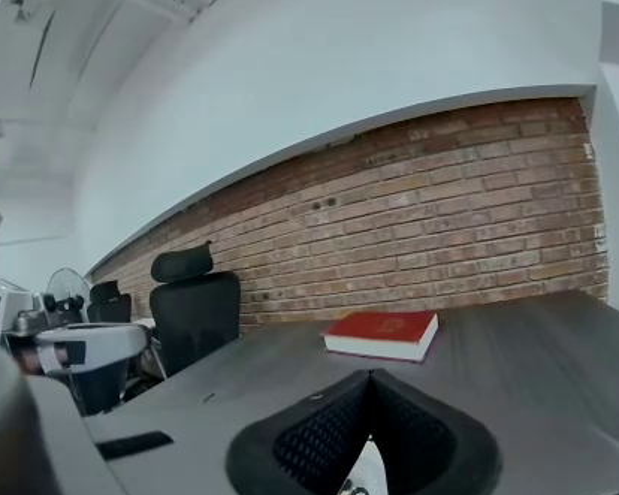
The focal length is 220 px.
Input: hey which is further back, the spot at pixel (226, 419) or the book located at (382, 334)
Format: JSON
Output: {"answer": "book located at (382, 334)"}
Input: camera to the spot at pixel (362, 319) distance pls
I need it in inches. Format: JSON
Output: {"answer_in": 24.6}
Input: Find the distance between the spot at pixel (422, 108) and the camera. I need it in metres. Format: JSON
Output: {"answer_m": 0.634}
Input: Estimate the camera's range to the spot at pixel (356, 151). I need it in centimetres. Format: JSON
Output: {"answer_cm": 87.5}
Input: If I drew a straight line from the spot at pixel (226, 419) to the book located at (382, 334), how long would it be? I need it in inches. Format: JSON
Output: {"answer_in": 15.2}
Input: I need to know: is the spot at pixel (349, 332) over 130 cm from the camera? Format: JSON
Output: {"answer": false}
